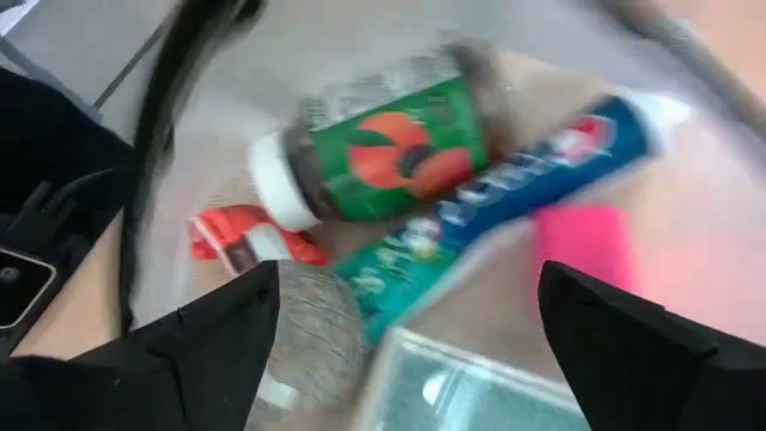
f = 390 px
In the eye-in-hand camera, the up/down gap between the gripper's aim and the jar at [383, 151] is 2.1 cm up.
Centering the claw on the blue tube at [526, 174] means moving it 5.4 cm to the right and 1.2 cm up.
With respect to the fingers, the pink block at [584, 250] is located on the right.
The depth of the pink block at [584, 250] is 16.7 cm.
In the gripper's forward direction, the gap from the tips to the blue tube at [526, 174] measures 7.4 cm.
